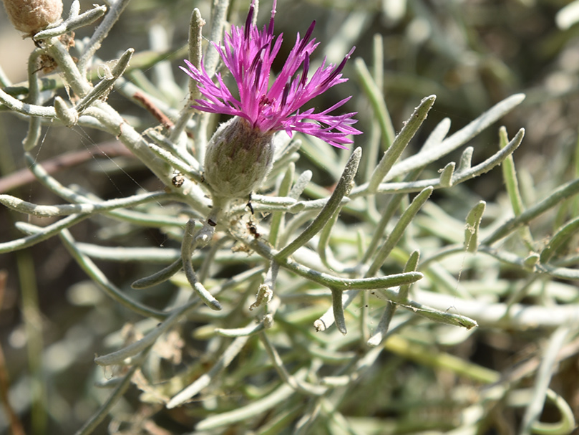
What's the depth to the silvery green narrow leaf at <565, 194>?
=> 18.9 centimeters
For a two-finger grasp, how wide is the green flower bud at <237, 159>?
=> 1.0 centimeters
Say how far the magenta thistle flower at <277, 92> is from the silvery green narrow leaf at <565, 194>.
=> 6.1 centimeters
